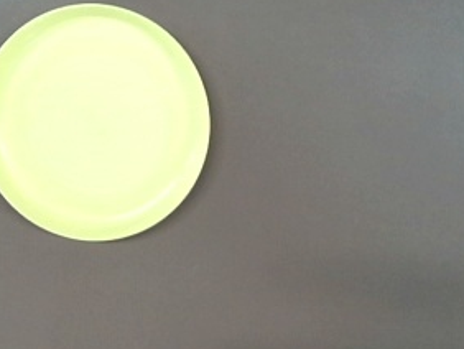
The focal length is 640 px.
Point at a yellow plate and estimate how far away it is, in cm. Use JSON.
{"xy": [94, 107], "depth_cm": 51.4}
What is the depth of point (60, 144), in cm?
52.2
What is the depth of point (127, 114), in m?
0.513
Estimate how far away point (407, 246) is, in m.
0.527
